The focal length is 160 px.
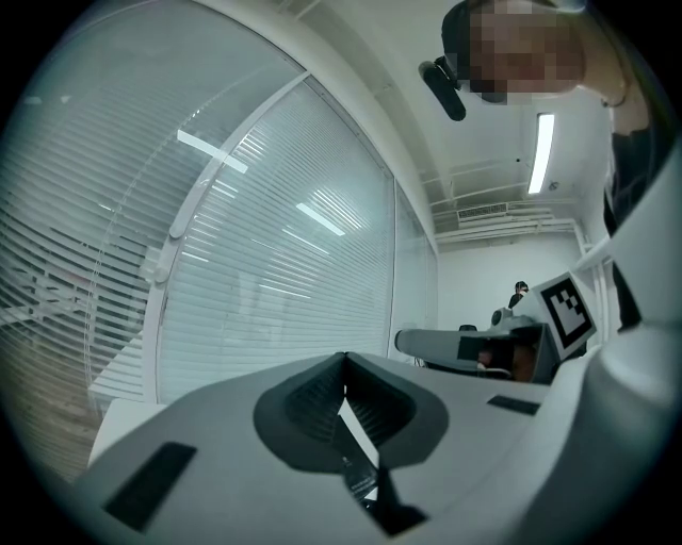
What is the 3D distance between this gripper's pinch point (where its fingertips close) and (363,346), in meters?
0.693

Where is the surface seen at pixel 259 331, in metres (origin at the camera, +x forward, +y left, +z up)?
(0.390, 0.219, -0.157)

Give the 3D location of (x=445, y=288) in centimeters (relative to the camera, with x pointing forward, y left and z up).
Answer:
(243.2, -176.3, -26.8)

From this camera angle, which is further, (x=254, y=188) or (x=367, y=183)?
(x=367, y=183)

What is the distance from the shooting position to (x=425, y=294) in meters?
1.677

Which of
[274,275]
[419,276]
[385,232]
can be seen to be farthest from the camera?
[419,276]

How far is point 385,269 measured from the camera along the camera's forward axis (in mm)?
931

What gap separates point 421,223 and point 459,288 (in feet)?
4.794

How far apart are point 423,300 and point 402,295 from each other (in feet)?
2.238

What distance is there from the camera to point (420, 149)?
5.748ft

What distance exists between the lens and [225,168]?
1.063ft

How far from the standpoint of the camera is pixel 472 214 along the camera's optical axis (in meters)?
2.051

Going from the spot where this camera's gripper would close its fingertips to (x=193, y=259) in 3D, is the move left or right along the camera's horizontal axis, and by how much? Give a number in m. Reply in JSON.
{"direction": "left", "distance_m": 0.335}

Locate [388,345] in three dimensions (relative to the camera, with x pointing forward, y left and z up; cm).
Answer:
(89.0, -28.0, -43.1)

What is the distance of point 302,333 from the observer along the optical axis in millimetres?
491

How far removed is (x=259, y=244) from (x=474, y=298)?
118.70 inches

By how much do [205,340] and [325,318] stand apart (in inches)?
14.97

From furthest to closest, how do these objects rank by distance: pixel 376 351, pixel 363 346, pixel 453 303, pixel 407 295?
pixel 453 303
pixel 407 295
pixel 376 351
pixel 363 346

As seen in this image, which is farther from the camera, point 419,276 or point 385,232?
point 419,276

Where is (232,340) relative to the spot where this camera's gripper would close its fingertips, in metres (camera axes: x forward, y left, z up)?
(0.226, 0.274, -0.112)

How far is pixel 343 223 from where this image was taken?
683 millimetres

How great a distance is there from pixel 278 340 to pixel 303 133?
78.1cm

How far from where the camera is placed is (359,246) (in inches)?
29.88

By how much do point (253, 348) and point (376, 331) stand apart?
2.065 ft

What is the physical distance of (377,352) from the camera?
2.693 ft

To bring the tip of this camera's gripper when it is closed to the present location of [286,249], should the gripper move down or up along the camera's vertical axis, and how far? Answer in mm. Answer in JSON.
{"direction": "up", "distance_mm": 125}

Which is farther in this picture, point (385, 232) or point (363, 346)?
point (385, 232)
